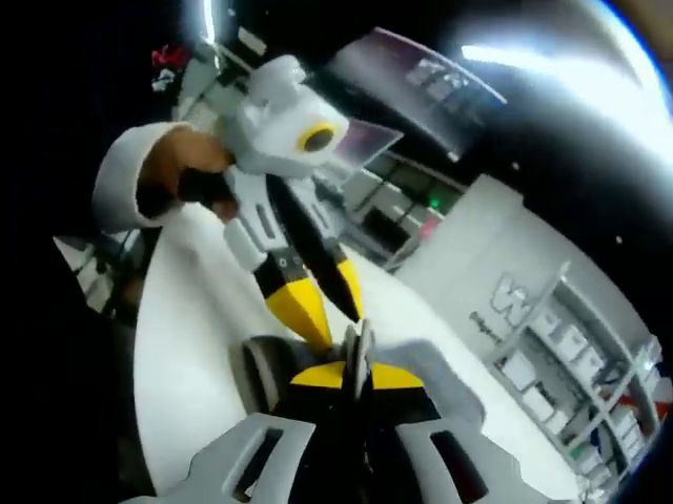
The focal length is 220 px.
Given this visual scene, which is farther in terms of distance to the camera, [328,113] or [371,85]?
[371,85]

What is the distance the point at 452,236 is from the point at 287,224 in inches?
110.25

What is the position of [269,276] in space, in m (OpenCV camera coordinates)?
(-0.047, 0.009, 0.125)

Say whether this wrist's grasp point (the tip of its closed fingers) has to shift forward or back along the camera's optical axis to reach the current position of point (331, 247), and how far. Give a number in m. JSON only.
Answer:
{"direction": "forward", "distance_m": 0.049}

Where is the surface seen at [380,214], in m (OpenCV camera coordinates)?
(0.496, -0.779, 3.616)

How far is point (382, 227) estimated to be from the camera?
3483 millimetres

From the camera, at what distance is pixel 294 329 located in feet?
0.430

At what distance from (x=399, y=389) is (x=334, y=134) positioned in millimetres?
156

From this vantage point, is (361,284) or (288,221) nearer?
(288,221)

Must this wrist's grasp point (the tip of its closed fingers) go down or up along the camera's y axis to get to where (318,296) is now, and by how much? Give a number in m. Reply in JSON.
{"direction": "up", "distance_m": 0.034}

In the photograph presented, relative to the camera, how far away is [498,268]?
2.335 meters

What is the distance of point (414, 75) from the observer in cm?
52.0

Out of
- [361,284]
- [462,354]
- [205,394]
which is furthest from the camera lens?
[462,354]

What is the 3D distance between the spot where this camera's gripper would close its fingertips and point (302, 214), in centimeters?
11.6

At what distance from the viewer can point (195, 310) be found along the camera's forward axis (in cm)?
11.6

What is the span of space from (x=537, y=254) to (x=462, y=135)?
2.546 metres

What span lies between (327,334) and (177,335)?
3.62 inches

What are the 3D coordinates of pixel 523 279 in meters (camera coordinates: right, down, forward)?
(2.091, 0.217, 2.112)

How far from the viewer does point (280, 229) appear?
0.449 ft

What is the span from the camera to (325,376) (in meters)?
0.090

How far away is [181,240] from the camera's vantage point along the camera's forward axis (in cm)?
15.2

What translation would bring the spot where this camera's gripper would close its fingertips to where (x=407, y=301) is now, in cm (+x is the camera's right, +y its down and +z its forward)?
(18.5, 8.1, 61.2)

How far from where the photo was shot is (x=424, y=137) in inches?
22.26

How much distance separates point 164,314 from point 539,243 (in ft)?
10.534

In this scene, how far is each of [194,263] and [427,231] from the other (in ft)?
9.373

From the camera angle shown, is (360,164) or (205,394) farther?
(360,164)

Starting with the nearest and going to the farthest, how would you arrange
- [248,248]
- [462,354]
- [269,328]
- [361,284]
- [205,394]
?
[205,394]
[248,248]
[269,328]
[361,284]
[462,354]
